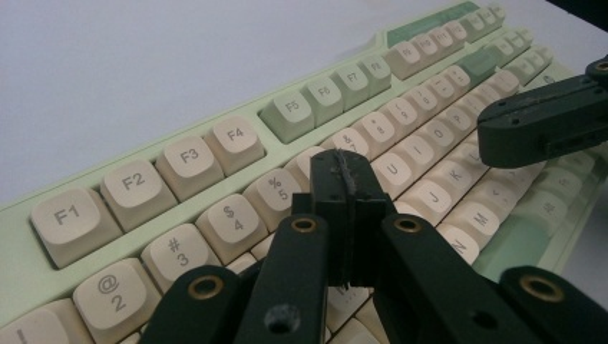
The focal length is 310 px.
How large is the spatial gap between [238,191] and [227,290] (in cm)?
6.0

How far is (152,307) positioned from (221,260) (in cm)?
2.2

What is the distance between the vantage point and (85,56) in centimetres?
17.7

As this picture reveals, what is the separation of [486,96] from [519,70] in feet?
0.161

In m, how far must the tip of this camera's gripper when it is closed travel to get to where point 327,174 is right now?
0.023

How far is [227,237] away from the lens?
0.317 ft

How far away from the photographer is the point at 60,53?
175 mm

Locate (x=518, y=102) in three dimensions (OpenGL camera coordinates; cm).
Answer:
(9.0, 2.9, -13.0)

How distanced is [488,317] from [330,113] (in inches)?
4.23

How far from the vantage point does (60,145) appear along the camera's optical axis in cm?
14.3

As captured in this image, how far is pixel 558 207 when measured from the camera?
0.461 feet

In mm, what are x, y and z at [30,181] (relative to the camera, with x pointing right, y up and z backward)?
(-116, -4, -130)

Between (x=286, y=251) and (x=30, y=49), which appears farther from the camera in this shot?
(x=30, y=49)

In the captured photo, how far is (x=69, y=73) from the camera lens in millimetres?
168

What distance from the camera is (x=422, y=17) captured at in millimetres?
216

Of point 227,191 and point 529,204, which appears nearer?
point 227,191

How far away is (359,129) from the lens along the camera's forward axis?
136 millimetres

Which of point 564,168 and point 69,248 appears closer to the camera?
point 69,248

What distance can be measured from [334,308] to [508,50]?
21.0 centimetres

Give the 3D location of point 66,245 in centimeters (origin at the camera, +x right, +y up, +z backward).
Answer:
(-6.5, -2.0, -8.5)

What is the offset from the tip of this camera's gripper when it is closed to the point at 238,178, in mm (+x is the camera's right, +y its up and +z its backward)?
(-34, 0, -4)

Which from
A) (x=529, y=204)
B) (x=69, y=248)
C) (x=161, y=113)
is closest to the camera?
(x=69, y=248)

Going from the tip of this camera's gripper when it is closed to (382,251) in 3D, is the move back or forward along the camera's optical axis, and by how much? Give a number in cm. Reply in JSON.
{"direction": "back", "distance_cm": 4.2}

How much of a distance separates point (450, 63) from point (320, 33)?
3.91 inches

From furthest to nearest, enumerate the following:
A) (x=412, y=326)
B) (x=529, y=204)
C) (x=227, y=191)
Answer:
(x=529, y=204)
(x=227, y=191)
(x=412, y=326)

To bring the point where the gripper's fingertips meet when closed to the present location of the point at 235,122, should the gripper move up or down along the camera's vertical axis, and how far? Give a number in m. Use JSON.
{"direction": "up", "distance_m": 0.021}

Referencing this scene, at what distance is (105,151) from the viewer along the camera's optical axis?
146 millimetres
